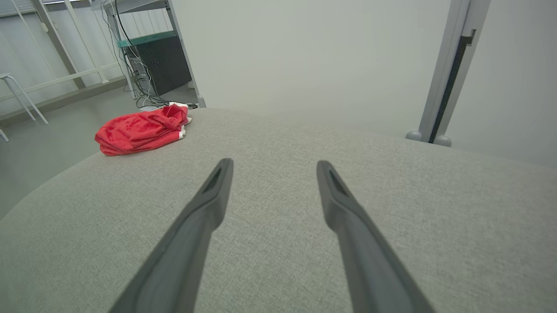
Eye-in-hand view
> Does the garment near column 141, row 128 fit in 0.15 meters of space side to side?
Yes
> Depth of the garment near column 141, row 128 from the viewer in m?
0.406 meters
